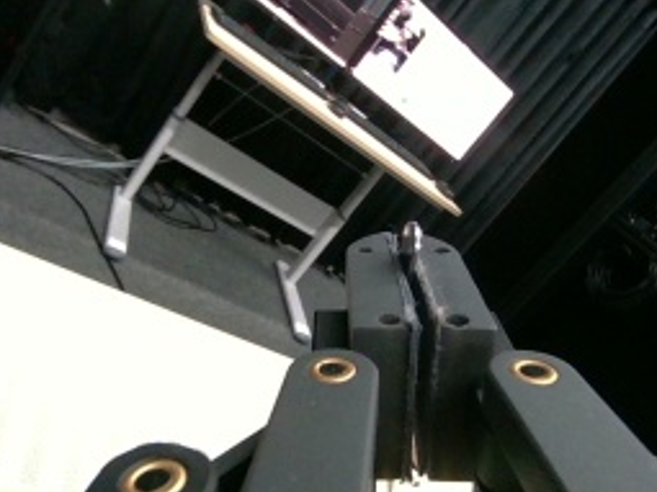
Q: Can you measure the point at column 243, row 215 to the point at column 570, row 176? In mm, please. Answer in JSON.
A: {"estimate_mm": 1497}
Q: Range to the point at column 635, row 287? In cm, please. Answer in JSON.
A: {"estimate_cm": 160.0}
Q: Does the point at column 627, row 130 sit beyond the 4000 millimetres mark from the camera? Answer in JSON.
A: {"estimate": false}
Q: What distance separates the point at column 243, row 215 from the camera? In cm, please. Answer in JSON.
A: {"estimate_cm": 262.2}
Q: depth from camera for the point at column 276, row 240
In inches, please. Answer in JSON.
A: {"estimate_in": 106.8}
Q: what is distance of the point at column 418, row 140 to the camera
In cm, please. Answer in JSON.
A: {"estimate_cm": 232.5}
